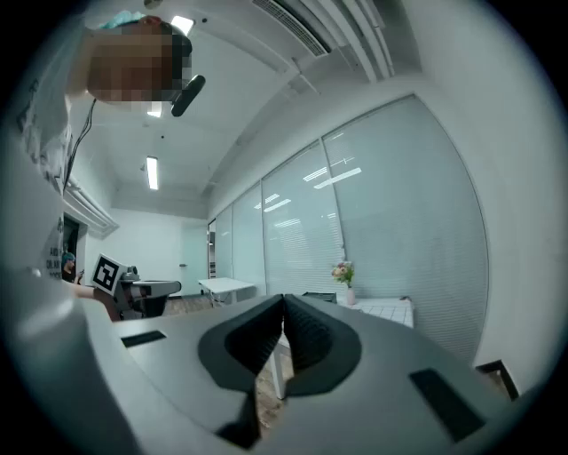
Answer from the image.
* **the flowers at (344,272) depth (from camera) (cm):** 79
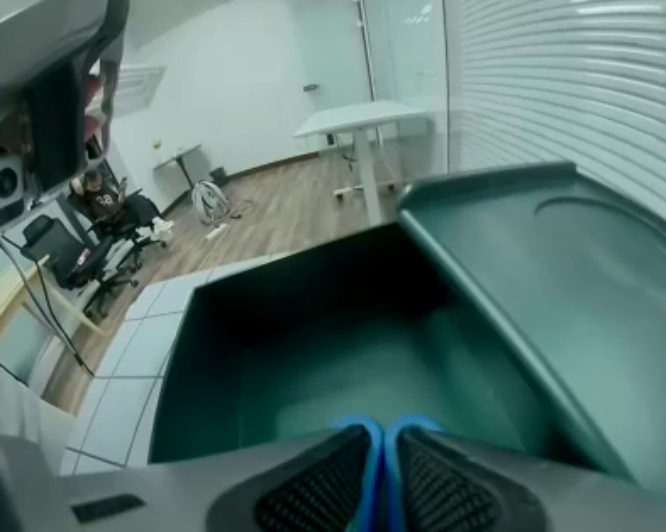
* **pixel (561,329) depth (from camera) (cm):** 6
